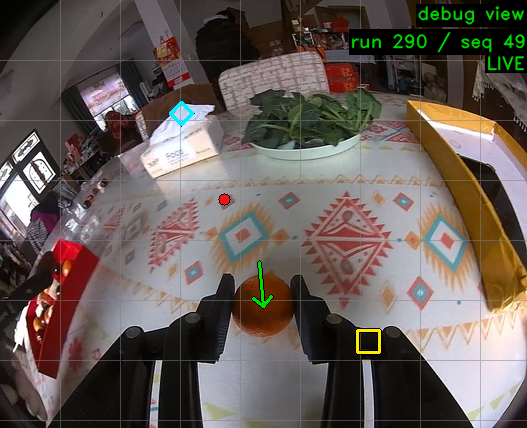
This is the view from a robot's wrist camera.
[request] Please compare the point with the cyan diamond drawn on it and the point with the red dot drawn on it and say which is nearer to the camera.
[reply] point with the red dot drawn on it
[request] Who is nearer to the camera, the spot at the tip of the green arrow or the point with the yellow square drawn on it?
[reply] point with the yellow square drawn on it
